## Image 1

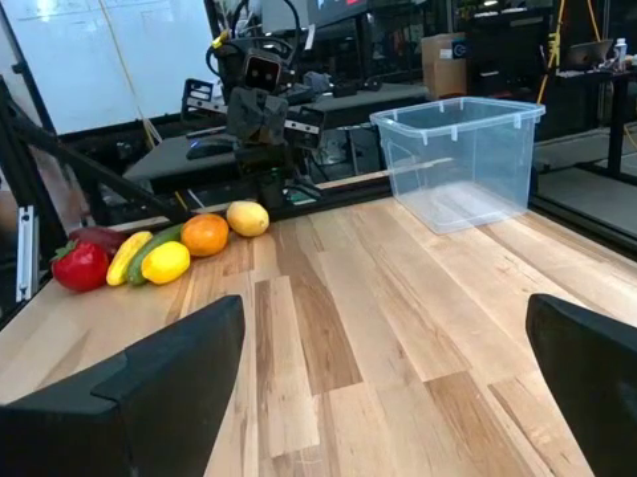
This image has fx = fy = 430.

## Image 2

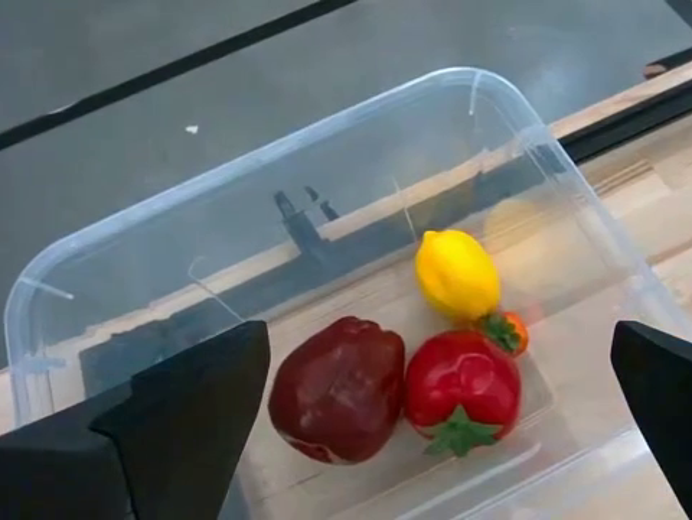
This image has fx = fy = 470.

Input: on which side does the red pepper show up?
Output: Right
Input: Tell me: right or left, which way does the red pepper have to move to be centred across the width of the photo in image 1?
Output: Right
